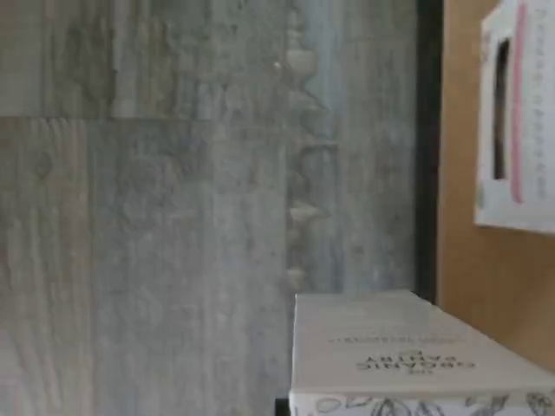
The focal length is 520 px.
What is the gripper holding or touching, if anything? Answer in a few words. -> Apparently a white printed box
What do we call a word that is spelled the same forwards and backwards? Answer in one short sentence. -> A word spelled the same in both directions is called a palindrome.
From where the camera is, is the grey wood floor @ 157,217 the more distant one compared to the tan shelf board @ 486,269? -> yes
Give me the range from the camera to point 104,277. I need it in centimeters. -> 38.5
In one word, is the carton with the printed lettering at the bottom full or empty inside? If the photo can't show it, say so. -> Unknown
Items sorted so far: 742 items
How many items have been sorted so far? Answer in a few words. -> 742 items
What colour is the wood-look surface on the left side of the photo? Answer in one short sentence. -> The wood-look surface is grey.
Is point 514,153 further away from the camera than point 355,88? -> no
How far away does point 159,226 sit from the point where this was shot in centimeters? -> 38.3
